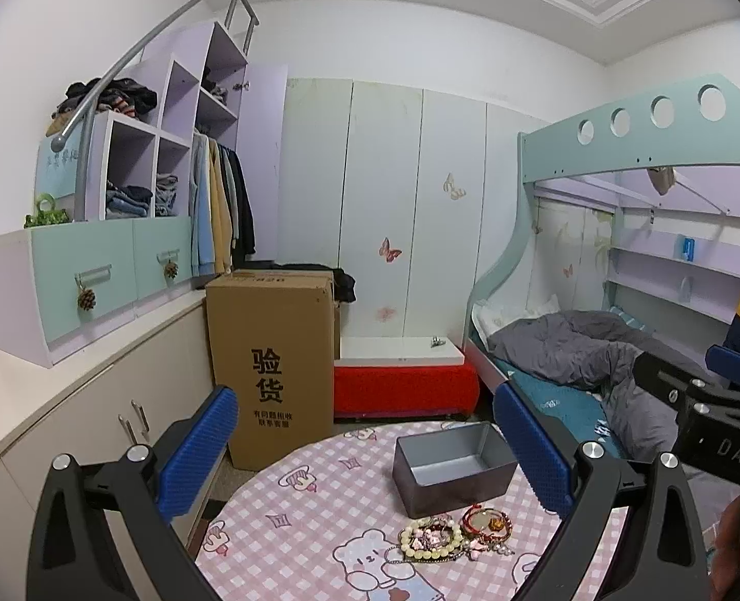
Operator: How far away from the viewer does the surface at (x=131, y=234) sit?
Robot: 0.67 m
Operator: Now find how far the surface at (x=636, y=276) is from the surface at (x=229, y=138).
Robot: 2.56 m
Operator: depth from camera for the surface at (x=229, y=138)
Robot: 1.36 m
Operator: What is the depth value of the surface at (x=266, y=76)?
Robot: 1.29 m
Operator: The surface at (x=636, y=276) and the surface at (x=262, y=485): which is further from the camera?
Robot: The surface at (x=636, y=276)
